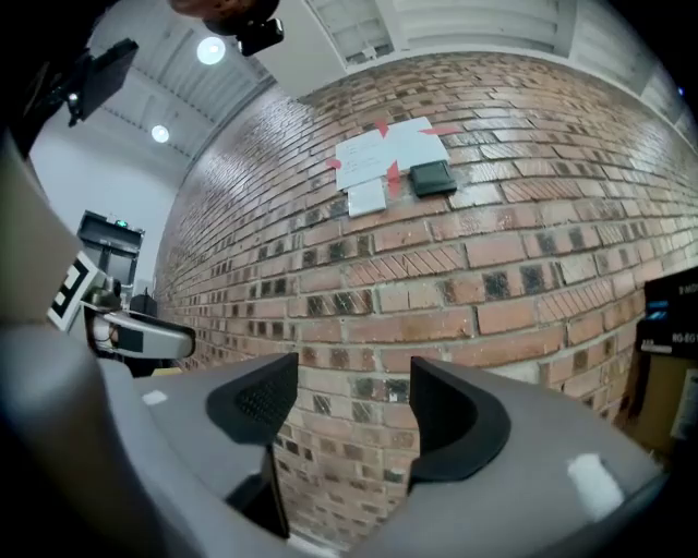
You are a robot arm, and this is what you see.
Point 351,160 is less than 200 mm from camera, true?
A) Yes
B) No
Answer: B
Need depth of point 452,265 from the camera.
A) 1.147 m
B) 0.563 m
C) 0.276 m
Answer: C
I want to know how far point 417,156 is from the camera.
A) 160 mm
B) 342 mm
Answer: B
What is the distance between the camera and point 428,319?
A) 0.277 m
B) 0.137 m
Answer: A
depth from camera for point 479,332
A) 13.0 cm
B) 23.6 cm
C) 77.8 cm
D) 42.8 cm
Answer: B
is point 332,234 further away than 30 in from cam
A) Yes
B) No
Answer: B
